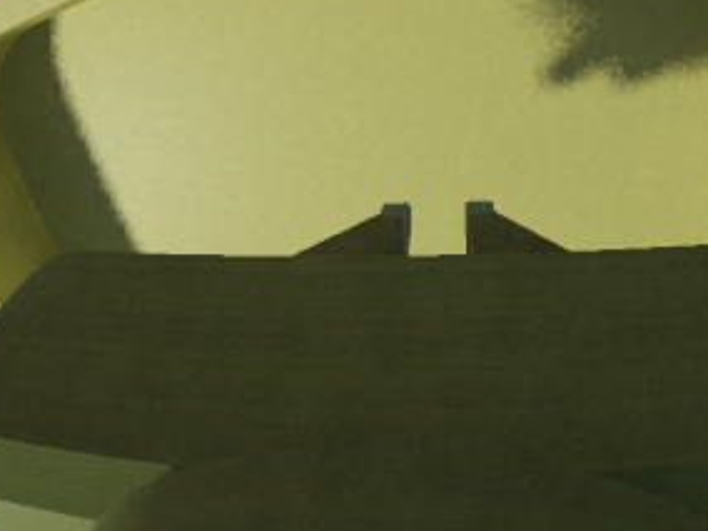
Let me know the depth of the point at (128,168).

21.1 centimetres

Let me know the depth of the tray at (420,51).

18.0 centimetres

Let me know the depth of the point at (669,110).

17.8 centimetres

Let me know the depth of the point at (178,185).

21.1 centimetres

Let me know the depth of the point at (602,23).

16.8 centimetres

Let me know the depth of the point at (509,78).

18.0 centimetres

What's the as-the-crow-flies distance from the tray at (420,51) to the point at (178,185)?

8.6 centimetres

how far is it the point at (669,110) to the point at (602,23)

3.3 centimetres

